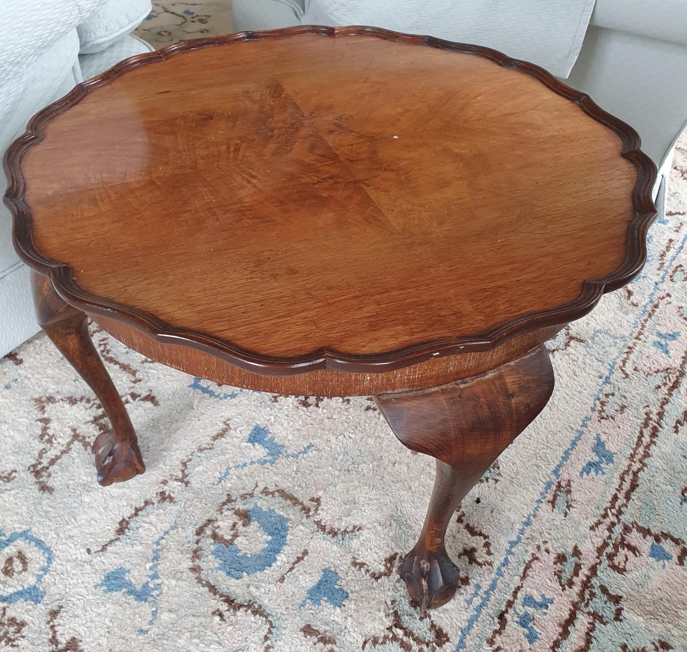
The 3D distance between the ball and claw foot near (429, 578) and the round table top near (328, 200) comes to 50.7 centimeters.
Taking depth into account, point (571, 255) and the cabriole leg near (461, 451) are 25.1 centimeters apart.
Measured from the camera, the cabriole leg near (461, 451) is 112.3 centimeters away.
